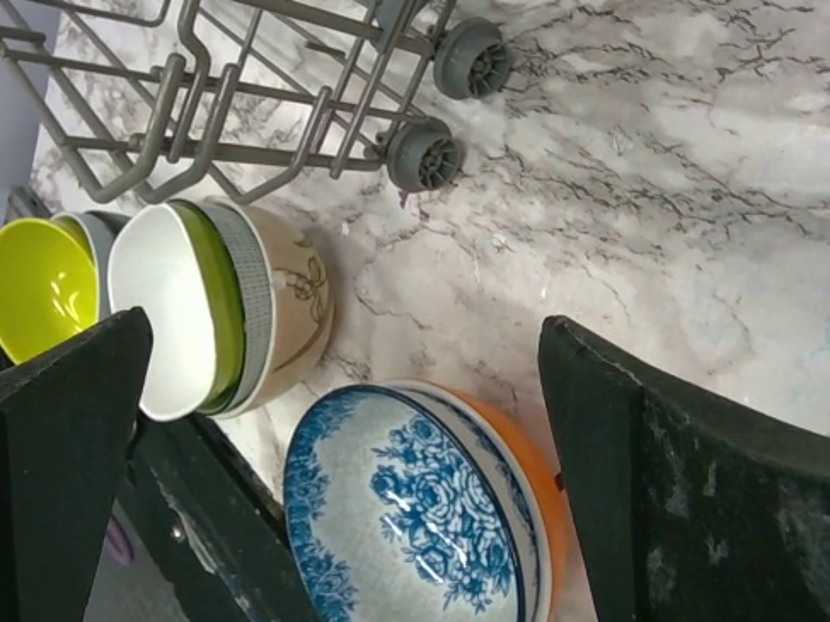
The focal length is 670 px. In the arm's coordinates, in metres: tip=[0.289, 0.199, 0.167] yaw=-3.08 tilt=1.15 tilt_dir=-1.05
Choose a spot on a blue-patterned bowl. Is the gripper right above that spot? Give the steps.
Blue-patterned bowl: at (401, 532)
Spot straight below the gripper: (634, 313)
Error right in the picture ≈ -0.097 m
Error up in the picture ≈ -0.097 m
Picture right, in the arm's axes = (cos(yaw), sin(yaw)) = (cos(-3.08), sin(-3.08)) = (-0.998, -0.062)
Picture up, in the arm's axes = (-sin(yaw), cos(yaw)) = (0.062, -0.998)
Move = error right · picture right + error up · picture up = -0.097 · (-0.998, -0.062) + (-0.097) · (0.062, -0.998) = (0.091, 0.103) m
Goal = tip + move = (0.289, 0.199) + (0.091, 0.103) = (0.380, 0.302) m
Length of the move = √(0.091² + 0.103²) = 0.137 m
Lined up (within 0.02 m)? 0.137 ≥ 0.02, so no
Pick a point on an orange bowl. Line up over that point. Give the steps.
Orange bowl: at (515, 438)
Spot straight below the gripper: (634, 313)
Error right in the picture ≈ -0.033 m
Error up in the picture ≈ -0.047 m
Picture right, in the arm's axes = (cos(yaw), sin(yaw)) = (cos(-3.08), sin(-3.08)) = (-0.998, -0.062)
Picture up, in the arm's axes = (-sin(yaw), cos(yaw)) = (0.062, -0.998)
Move = error right · picture right + error up · picture up = -0.033 · (-0.998, -0.062) + (-0.047) · (0.062, -0.998) = (0.030, 0.049) m
Goal = tip + move = (0.289, 0.199) + (0.030, 0.049) = (0.319, 0.248) m
Length of the move = √(0.030² + 0.049²) = 0.057 m
Already lined up (within 0.02 m)? 0.057 ≥ 0.02, so no
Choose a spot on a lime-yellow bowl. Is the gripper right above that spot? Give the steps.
Lime-yellow bowl: at (41, 290)
Spot straight below the gripper: (634, 313)
Error right in the picture ≈ -0.389 m
Error up in the picture ≈ 0.018 m
Picture right, in the arm's axes = (cos(yaw), sin(yaw)) = (cos(-3.08), sin(-3.08)) = (-0.998, -0.062)
Picture up, in the arm's axes = (-sin(yaw), cos(yaw)) = (0.062, -0.998)
Move = error right · picture right + error up · picture up = -0.389 · (-0.998, -0.062) + 0.018 · (0.062, -0.998) = (0.389, 0.006) m
Goal = tip + move = (0.289, 0.199) + (0.389, 0.006) = (0.678, 0.205) m
Length of the move = √(0.389² + 0.006²) = 0.389 m
Lined up (within 0.02 m)? 0.389 ≥ 0.02, so no
